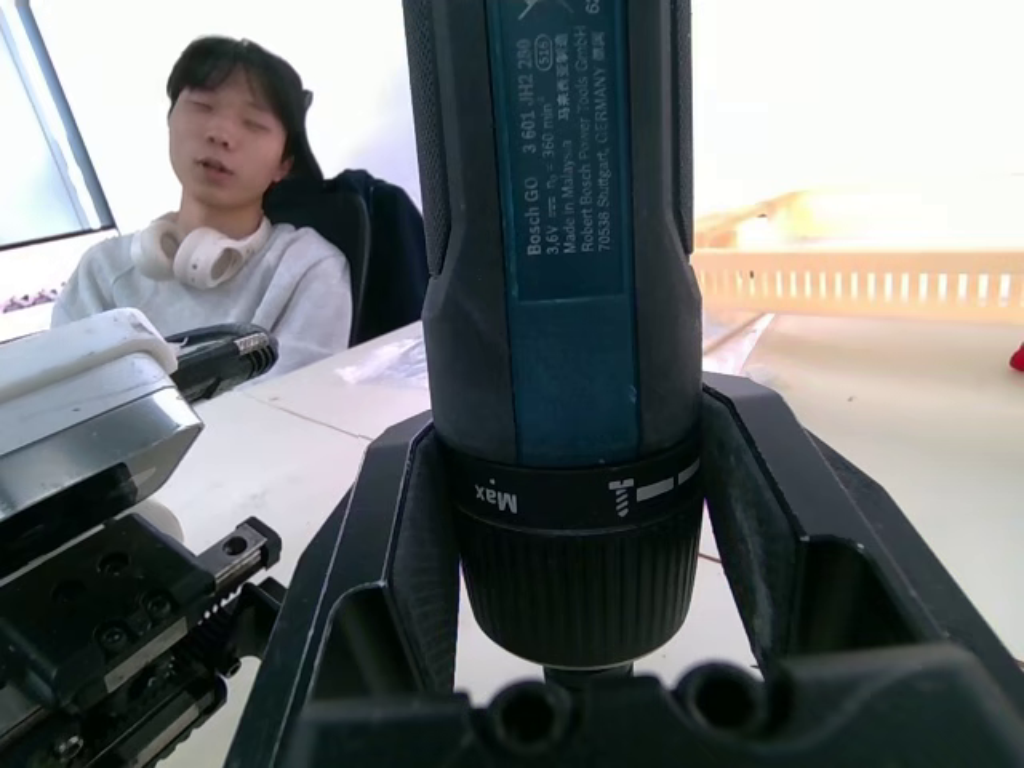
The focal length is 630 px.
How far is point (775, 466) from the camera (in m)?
0.07
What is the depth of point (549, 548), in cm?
8.1
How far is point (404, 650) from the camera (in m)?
0.06
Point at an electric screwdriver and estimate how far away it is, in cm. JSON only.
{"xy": [552, 103], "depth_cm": 6.6}
